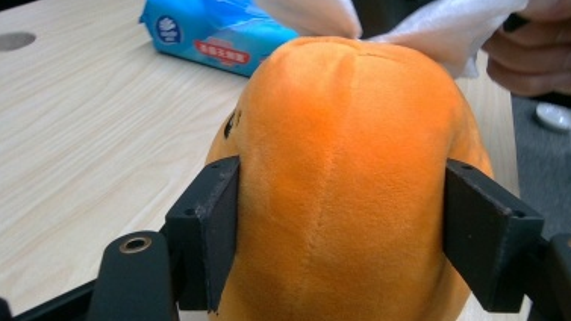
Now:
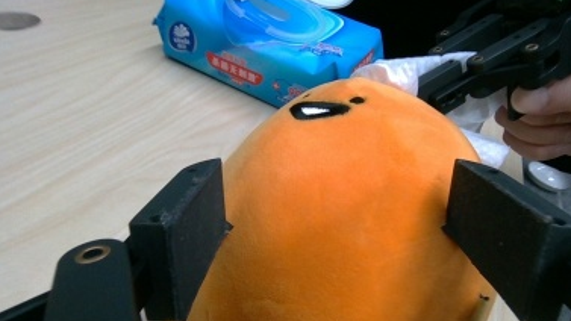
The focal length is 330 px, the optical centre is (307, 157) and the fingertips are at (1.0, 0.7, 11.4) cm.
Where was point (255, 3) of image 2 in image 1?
out of view
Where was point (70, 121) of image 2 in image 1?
[81, 123]
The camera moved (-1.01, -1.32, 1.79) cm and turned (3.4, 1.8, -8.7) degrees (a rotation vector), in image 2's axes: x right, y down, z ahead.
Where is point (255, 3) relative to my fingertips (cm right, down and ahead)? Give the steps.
Match in image 1: out of view, so can't triangulate
Depth ~ 31.0 cm
Right of the camera = (x - centre x) * depth / focal length = (255 - 307) * 31.0 / 330 = -4.9 cm
Down from the camera = (y - centre y) * depth / focal length = (3 - 157) * 31.0 / 330 = -14.5 cm
From the fingertips = (right, down, depth) - fingertips = (-4.9, -14.5, 31.0) - (1.0, 0.7, 11.4) = (-5.9, -15.2, 19.6) cm
Would the fingertips close on that exact spot? no
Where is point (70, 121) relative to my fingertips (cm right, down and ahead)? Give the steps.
Match in image 1: (81, 123)
Lens distortion: small
Corrected for the turn = (81, 123) rotated by (-3.4, -1.8, 8.7) degrees = (74, 107)
Disparity in y = 107 - 121 = -14 px
Pixels from centre = 107 - 157 = -50 px
Depth = (focal length * move down - pixels from centre * move ahead) / disparity = (330 * (-1.32) - (-50) * 1.79) / (-14) = (-435.6 - (-89.5)) / (-14) = -346.1 / (-14) = 24.7 cm
Right of the camera ~ -17.9 cm
Down from the camera ~ -2.7 cm
From the fingertips = (right, down, depth) - fingertips = (-17.9, -2.7, 24.7) - (1.0, 0.7, 11.4) = (-18.9, -3.4, 13.3) cm
Would the fingertips close on that exact spot? no
